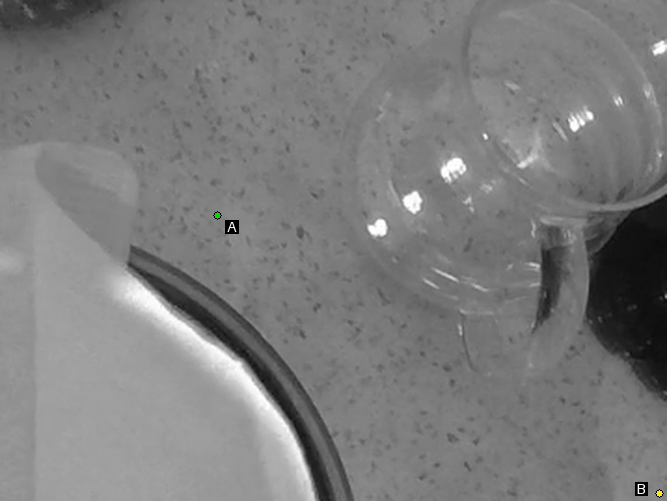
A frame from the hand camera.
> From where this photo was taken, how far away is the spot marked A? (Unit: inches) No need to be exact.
11
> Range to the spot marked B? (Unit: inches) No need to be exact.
11
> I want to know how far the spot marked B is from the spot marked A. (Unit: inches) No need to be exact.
8
